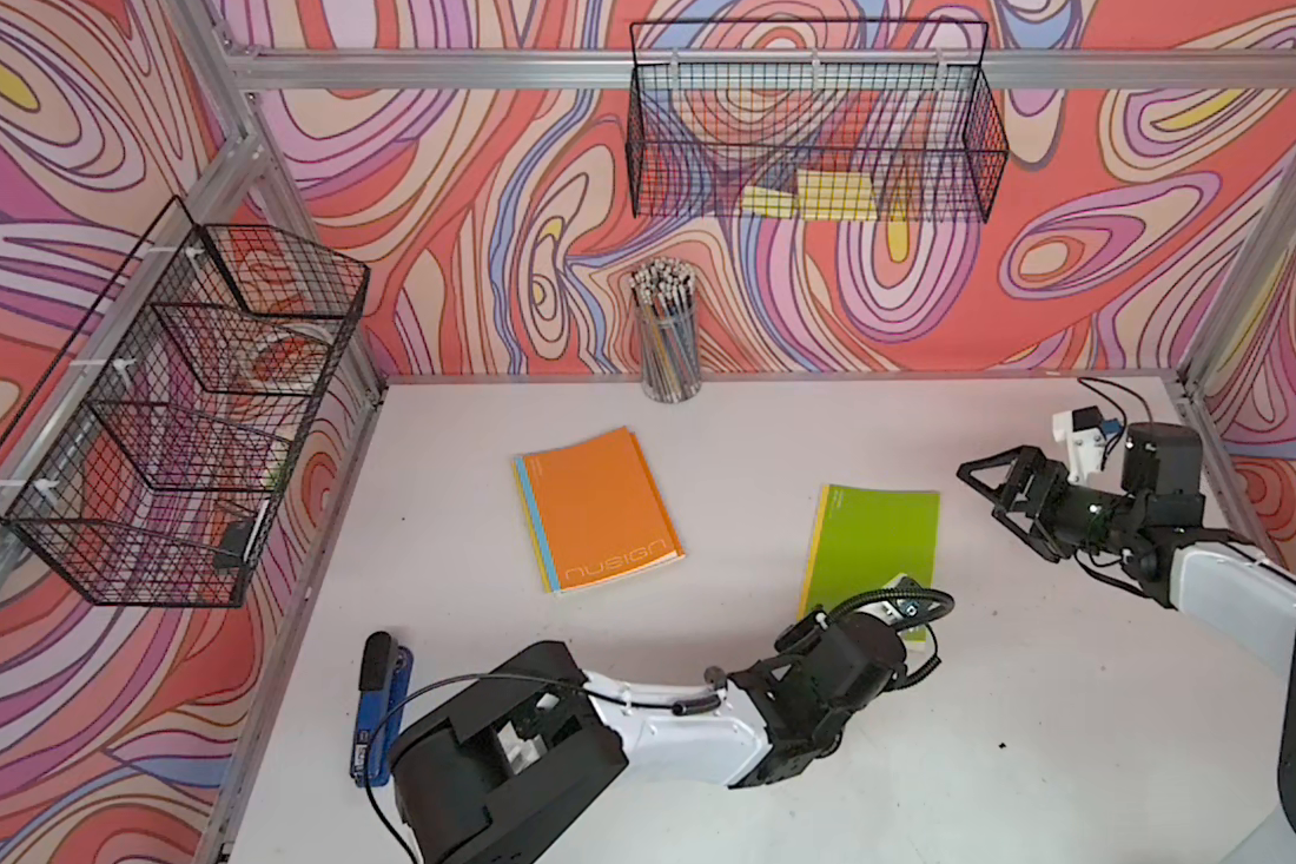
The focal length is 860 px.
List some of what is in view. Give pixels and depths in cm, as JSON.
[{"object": "metal pen cup", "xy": [669, 314], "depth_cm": 109.0}, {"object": "yellow sticky notes", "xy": [839, 198], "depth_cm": 84.1}]
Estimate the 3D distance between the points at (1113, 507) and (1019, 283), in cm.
45.3
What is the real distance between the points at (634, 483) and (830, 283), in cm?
37.5
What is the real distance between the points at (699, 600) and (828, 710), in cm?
33.7
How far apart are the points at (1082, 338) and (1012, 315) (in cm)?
12.4
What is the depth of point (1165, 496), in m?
0.740
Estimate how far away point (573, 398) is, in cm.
122.1
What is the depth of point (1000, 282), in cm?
115.9
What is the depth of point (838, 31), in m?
0.908
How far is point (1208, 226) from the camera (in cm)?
108.6
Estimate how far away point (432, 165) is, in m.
1.012
